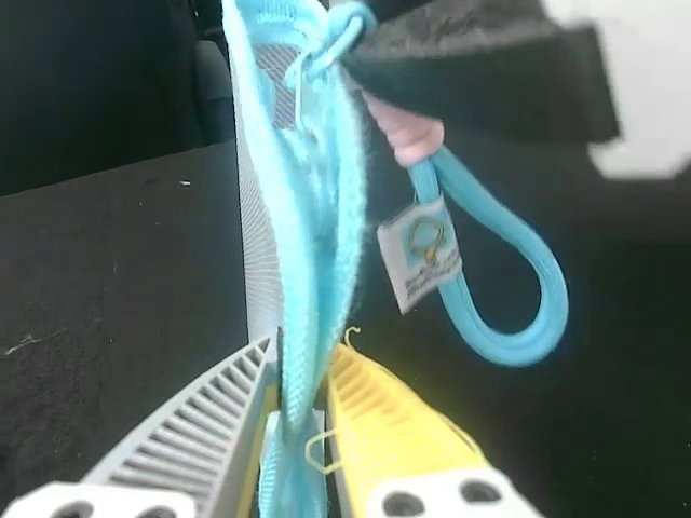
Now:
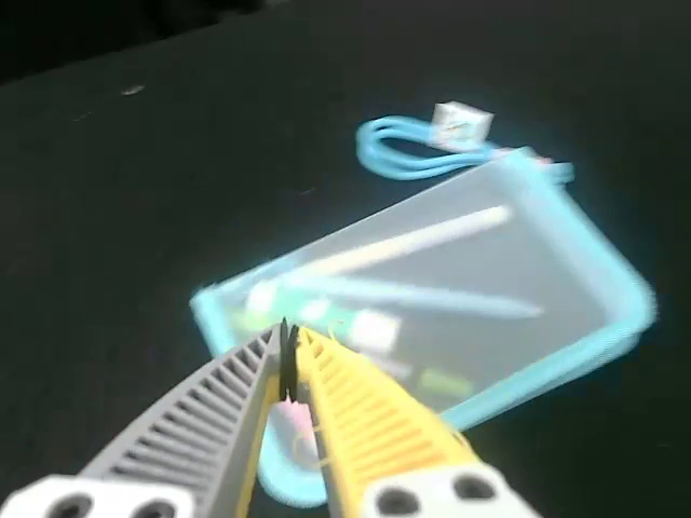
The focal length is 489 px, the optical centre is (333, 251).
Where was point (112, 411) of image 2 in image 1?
hidden
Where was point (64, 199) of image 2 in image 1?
[105, 263]
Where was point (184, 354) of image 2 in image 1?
hidden
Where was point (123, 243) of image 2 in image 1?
[155, 301]
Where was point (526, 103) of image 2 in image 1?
[526, 184]
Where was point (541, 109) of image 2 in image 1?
[540, 189]
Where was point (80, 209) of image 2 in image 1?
[119, 272]
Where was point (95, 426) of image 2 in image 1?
hidden
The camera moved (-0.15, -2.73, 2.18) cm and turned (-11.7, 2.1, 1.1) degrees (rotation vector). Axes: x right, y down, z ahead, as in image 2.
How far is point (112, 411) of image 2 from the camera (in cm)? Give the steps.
Same point in image 1: hidden, so can't triangulate
Depth by eye ≈ 26.4 cm
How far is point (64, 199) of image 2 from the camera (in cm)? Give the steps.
Same point in image 1: (105, 263)
Lens distortion: small
With the camera's turn undone = (105, 263) rotated by (11.7, -2.1, -1.1) degrees = (78, 166)
Shift in y = 166 - 199 = -33 px
Pixels from centre = 166 - 251 = -85 px
Depth = (focal length * move down - pixels from centre * move ahead) / shift = (489 * (-2.73) - (-85) * 2.18) / (-33) = (-1334.97 - (-185.3)) / (-33) = -1149.67 / (-33) = 34.8 cm
